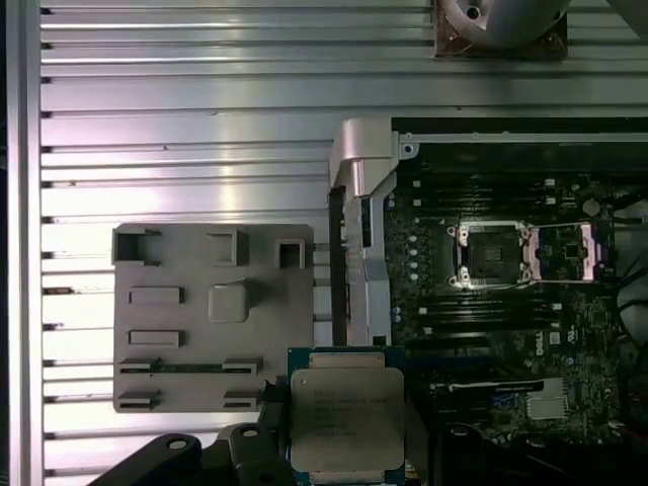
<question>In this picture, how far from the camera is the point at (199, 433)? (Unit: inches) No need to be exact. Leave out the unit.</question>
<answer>18</answer>
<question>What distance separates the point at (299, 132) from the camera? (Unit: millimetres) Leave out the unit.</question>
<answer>460</answer>
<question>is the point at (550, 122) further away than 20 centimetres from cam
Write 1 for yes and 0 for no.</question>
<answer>1</answer>
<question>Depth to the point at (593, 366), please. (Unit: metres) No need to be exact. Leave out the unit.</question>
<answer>0.45</answer>
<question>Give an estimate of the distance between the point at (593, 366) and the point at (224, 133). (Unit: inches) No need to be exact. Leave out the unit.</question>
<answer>19</answer>
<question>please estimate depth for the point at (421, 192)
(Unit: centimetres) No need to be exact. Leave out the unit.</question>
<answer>44</answer>
